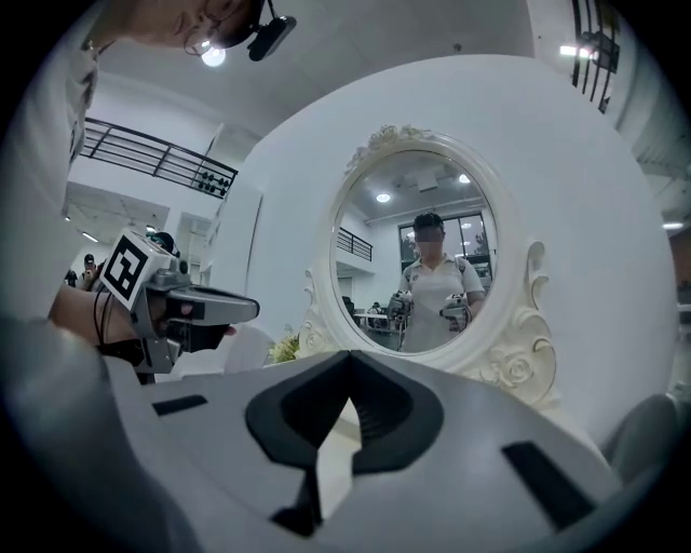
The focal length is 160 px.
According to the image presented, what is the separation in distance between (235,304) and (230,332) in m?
0.032

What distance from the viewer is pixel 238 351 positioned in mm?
807

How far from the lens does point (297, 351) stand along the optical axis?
51.7 cm

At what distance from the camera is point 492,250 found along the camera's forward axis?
26.4cm

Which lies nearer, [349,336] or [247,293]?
[349,336]

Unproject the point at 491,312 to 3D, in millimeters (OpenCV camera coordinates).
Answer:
(256, 69, 230)

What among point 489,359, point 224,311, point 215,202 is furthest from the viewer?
point 215,202

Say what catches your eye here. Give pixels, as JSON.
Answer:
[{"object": "round mirror", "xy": [398, 184]}]

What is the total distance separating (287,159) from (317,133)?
30.6 cm

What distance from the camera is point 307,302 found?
0.549 meters

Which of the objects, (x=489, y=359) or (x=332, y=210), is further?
(x=332, y=210)

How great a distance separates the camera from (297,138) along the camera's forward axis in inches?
38.77

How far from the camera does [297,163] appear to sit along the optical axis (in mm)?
854

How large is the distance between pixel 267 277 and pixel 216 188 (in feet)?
9.740

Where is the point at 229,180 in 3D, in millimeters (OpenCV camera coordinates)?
(-2275, -1796, 2470)

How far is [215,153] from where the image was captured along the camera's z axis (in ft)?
7.533

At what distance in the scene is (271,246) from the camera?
2.718 feet

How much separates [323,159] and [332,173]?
0.158 metres
